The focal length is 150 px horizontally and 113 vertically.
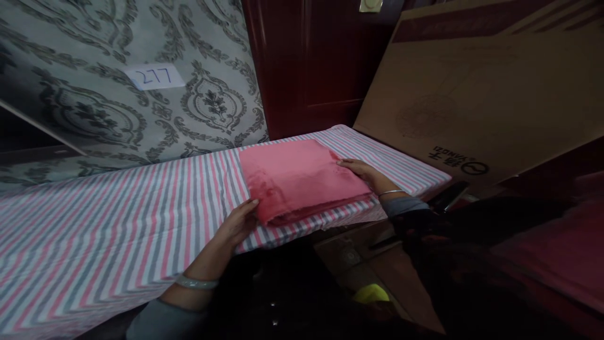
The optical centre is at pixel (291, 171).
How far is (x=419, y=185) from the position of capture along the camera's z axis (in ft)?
1.605

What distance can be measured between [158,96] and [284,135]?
487 mm

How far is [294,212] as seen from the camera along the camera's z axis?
32.7 centimetres

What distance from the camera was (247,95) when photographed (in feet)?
1.898

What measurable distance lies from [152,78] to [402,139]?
2.940ft

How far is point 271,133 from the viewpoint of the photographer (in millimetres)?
739

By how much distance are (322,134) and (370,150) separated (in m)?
0.256

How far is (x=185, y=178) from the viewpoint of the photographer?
1.754 feet

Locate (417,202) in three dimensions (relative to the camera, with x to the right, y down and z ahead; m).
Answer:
(0.254, 0.084, 0.305)

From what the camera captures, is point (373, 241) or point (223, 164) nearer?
point (223, 164)

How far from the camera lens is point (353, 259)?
92.2 cm

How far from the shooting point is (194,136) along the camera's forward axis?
0.630 meters

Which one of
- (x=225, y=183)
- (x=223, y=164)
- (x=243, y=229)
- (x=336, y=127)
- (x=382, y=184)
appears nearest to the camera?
(x=243, y=229)

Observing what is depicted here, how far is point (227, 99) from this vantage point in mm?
562

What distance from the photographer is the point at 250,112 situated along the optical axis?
63.5 cm

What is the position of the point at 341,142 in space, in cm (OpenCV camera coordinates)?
(24.0, -17.2, 71.6)

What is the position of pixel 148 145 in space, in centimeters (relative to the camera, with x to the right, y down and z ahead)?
(-56.3, -12.6, 59.9)

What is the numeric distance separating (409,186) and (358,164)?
0.662 ft

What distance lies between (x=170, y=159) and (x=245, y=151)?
15.67 inches

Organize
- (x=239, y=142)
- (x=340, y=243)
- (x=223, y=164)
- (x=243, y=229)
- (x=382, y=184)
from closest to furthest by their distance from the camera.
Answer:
1. (x=243, y=229)
2. (x=382, y=184)
3. (x=223, y=164)
4. (x=239, y=142)
5. (x=340, y=243)

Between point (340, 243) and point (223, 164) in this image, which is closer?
point (223, 164)

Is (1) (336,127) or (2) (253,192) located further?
(1) (336,127)

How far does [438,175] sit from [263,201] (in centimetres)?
59.7
